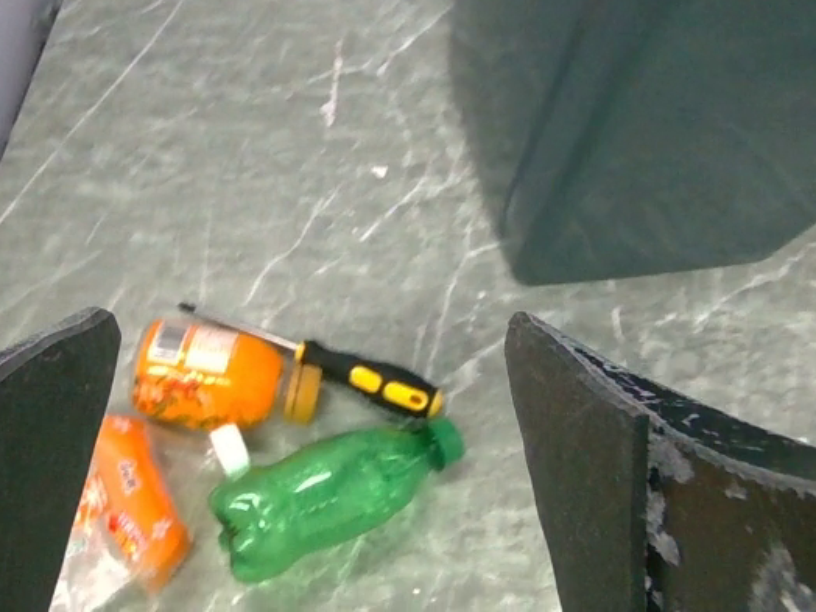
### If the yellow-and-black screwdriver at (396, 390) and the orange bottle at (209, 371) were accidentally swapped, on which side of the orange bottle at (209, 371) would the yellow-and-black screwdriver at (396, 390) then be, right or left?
left

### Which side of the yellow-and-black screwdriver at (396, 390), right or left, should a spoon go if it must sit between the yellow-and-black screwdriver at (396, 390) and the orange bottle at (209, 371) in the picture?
left

